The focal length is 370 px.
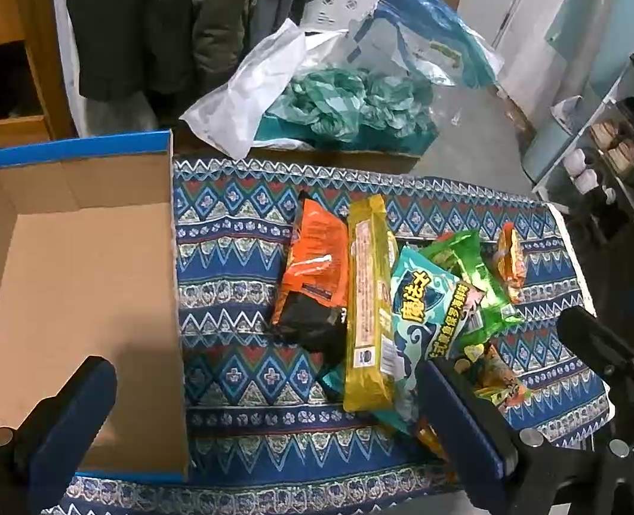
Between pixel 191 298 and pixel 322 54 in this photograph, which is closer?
pixel 191 298

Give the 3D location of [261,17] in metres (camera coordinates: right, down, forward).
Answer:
(-0.074, -0.378, 0.483)

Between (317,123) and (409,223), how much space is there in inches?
7.93

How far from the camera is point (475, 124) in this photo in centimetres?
142.4

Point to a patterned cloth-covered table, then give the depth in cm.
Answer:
(231, 270), 36.7 cm

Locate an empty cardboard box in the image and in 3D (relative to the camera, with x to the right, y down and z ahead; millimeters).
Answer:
[52, 293], at (-278, 40, 313)

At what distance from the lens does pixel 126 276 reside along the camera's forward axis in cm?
34.9

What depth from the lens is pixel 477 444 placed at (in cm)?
7.3

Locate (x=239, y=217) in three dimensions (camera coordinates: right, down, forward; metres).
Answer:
(-0.086, -0.045, 0.403)

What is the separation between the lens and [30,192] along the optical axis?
1.054 feet

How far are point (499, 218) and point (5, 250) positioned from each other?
69.5 centimetres

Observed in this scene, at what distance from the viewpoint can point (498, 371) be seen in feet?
1.150

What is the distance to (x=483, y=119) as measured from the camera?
147.5 centimetres

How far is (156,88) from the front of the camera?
547 millimetres

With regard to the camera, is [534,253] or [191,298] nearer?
[191,298]

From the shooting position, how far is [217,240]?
38.5 centimetres

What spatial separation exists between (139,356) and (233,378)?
0.095 metres

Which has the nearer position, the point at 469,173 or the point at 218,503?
the point at 218,503

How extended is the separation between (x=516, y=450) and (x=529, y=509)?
0.018 m
